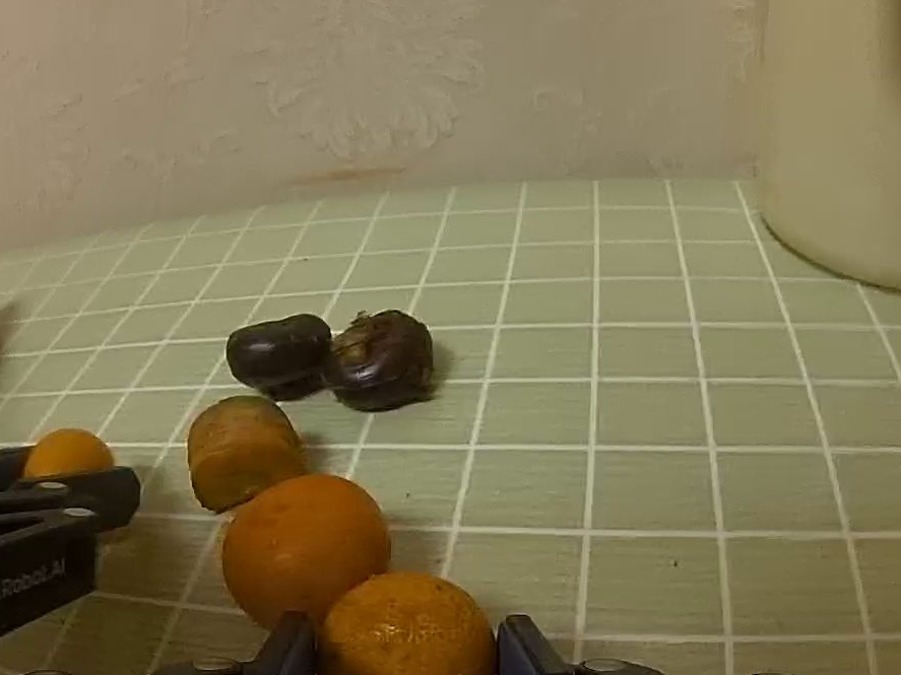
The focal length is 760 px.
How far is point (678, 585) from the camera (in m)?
0.188
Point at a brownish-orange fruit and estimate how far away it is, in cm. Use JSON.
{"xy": [66, 451], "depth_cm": 21.9}
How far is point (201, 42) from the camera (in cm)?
38.9
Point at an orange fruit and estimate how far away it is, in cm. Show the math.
Pixel: (309, 538)
Opposite edges: (235, 600), (367, 492)
Size in the image = √((367 − 235)² + (600 − 492)²) = 171 px
Real size ≈ 4.3 cm
Depth = focal length × real size / size in the image = 760 × 4.3 / 171 = 19.1 cm
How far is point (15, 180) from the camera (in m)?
0.472
